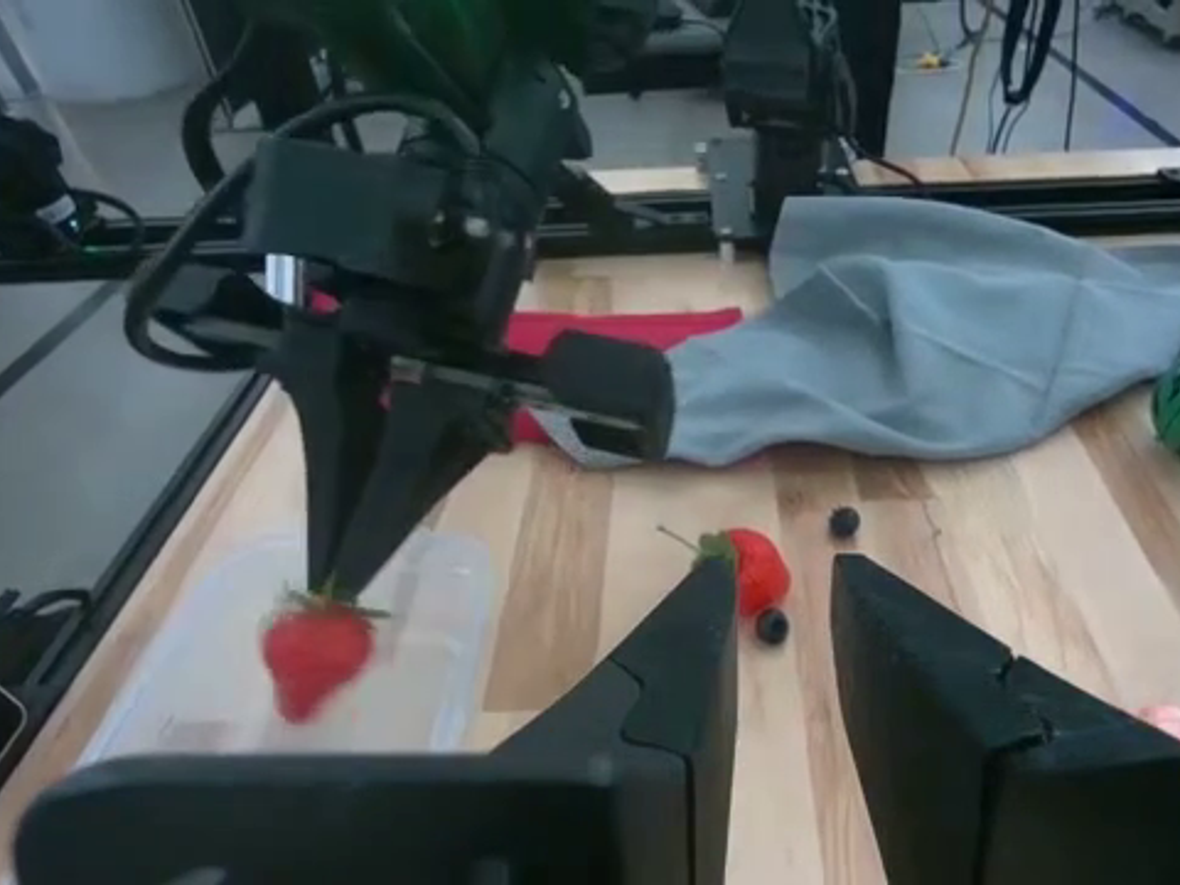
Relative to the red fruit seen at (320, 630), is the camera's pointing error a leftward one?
No

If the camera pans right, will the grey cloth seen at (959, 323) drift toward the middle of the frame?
Yes

